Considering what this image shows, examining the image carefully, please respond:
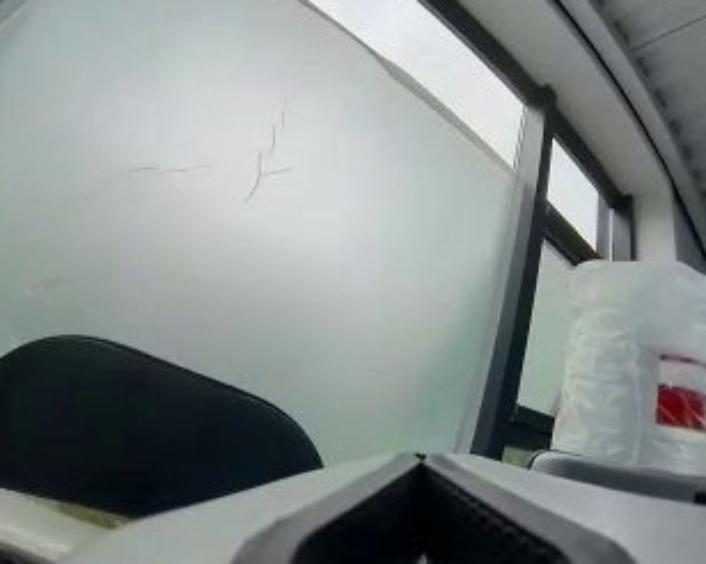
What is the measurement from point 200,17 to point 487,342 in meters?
1.21

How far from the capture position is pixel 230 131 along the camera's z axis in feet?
2.48

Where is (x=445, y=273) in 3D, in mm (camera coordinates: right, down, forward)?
(267, -23, 980)

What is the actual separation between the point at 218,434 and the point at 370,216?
0.65m

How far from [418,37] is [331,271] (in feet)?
3.08

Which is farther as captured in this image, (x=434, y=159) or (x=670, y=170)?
(x=670, y=170)

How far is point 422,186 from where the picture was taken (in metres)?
0.99

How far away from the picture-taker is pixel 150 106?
67.9 centimetres

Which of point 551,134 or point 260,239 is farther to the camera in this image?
point 551,134

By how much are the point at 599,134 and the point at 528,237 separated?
93.4 cm

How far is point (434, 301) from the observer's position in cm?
94.8

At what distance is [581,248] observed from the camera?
127.7 centimetres

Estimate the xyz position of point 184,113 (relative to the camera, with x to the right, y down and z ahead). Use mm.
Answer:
(-382, -368, 712)

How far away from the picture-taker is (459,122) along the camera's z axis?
1096 mm

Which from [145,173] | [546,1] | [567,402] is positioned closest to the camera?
[567,402]

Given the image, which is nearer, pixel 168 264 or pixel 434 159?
pixel 168 264

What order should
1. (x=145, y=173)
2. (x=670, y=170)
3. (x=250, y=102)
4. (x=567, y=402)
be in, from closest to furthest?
(x=567, y=402)
(x=145, y=173)
(x=250, y=102)
(x=670, y=170)

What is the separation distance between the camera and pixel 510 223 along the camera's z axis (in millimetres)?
1140

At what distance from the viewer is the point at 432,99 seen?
1055 mm

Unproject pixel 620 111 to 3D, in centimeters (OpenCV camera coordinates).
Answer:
(120.6, -81.0, 122.3)

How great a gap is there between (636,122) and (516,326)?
1.31 meters

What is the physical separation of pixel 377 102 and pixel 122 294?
2.666 feet

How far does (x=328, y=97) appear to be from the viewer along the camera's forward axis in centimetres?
88.2
